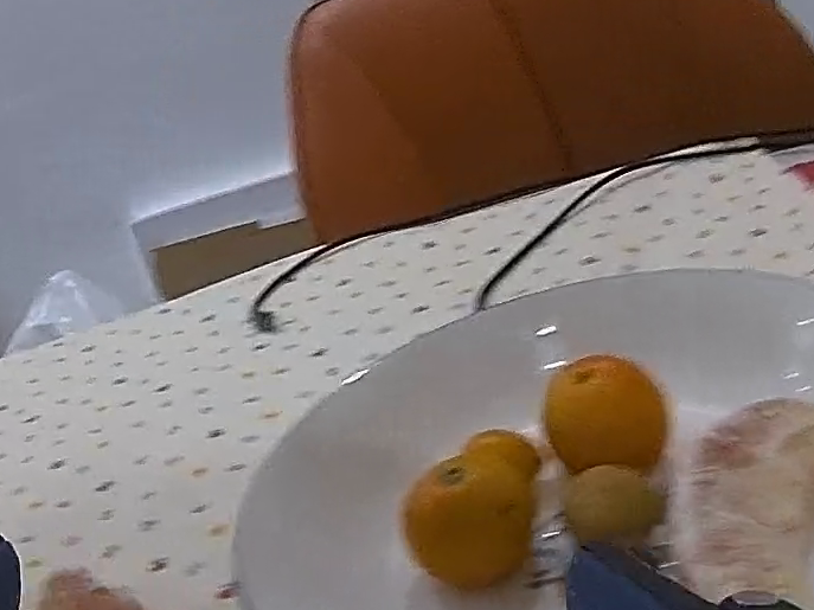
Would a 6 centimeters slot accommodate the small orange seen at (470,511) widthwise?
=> yes
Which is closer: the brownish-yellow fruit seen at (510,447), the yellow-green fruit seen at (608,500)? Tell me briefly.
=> the yellow-green fruit
